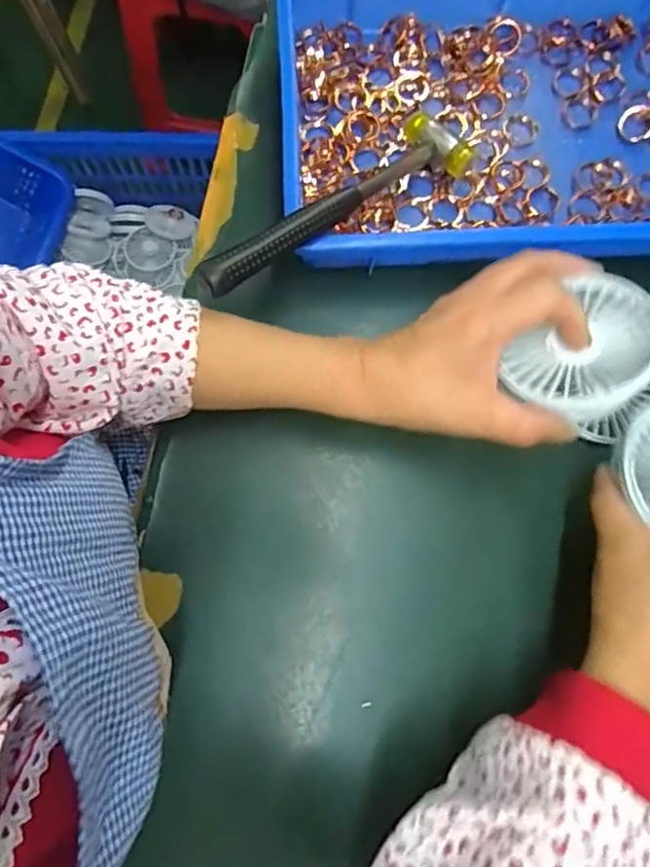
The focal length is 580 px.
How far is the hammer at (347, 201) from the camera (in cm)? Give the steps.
Edges: (195, 277), (464, 141)
Actual size parallel to the image plane ≈ 20.9 cm
Size in the image = √((464 - 195)² + (277 - 141)²) = 301 px
Distance = focal length · actual size / size in the image = 580 · 20.9 / 301 = 40.3 cm
